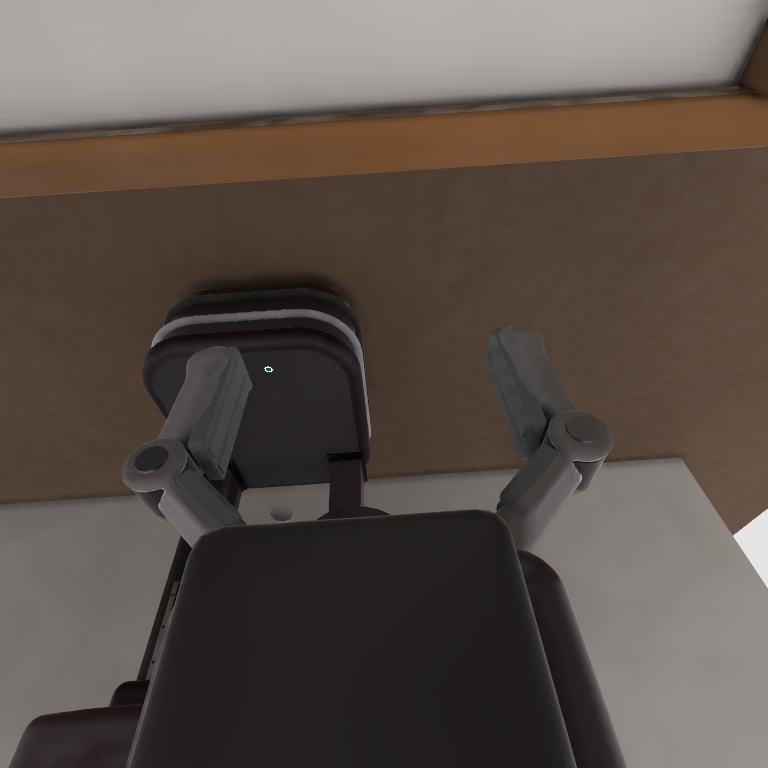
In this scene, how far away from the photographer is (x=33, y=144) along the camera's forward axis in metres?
0.160

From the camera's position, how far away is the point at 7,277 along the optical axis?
3.225 ft

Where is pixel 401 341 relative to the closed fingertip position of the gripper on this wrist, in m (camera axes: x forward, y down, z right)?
(1.066, -0.115, 0.056)

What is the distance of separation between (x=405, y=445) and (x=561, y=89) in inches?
56.11

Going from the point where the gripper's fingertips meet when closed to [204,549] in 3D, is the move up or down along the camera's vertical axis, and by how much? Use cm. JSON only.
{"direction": "down", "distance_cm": 2.4}

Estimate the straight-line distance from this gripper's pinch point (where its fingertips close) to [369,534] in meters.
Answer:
0.084

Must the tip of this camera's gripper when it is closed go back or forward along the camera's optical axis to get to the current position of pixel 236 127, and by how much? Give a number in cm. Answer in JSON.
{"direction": "forward", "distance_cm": 4.1}

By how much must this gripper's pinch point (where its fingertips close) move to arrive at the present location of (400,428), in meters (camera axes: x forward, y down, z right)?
(1.352, 0.168, 0.064)

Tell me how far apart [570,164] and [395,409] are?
84.3 cm

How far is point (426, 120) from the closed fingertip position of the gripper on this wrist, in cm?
10.5

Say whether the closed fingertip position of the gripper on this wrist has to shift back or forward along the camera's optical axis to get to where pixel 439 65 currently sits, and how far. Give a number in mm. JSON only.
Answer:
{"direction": "forward", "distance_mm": 38}

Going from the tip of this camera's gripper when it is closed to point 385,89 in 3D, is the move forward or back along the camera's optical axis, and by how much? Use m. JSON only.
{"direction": "forward", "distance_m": 0.043}

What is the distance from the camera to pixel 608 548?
1454 mm

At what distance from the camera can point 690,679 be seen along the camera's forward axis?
1183 millimetres

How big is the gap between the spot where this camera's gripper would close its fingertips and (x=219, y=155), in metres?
0.113

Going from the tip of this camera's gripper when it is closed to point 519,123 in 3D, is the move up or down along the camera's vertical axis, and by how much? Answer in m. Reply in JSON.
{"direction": "up", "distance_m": 0.095}

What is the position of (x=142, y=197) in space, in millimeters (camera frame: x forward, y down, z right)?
(869, -395, -512)

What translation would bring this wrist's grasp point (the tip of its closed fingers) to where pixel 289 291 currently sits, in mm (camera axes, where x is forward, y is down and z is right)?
(815, -203, -210)

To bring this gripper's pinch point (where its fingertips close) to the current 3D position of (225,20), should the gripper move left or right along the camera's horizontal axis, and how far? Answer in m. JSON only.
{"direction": "left", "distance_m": 0.051}

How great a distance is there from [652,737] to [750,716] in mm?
285
